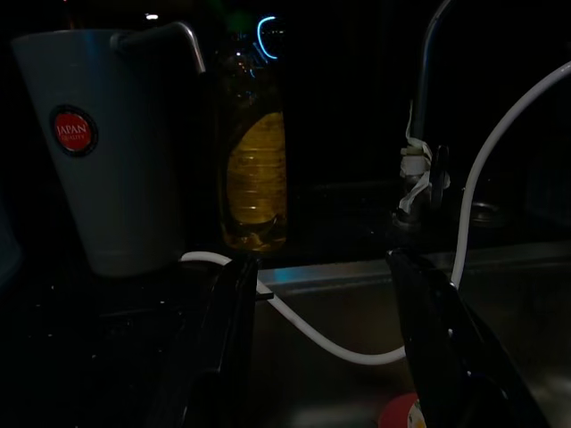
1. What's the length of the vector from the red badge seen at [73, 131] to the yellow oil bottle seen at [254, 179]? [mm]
184 millimetres.
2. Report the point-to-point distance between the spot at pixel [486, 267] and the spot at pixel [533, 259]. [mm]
60 millimetres.
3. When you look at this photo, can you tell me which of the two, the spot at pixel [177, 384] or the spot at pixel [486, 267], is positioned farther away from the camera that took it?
The spot at pixel [486, 267].
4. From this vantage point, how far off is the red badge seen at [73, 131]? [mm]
310 millimetres.
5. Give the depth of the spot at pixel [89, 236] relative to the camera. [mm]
352 millimetres.
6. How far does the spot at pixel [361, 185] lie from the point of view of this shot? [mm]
478 millimetres.
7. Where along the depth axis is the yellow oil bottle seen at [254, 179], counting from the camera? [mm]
418 millimetres.
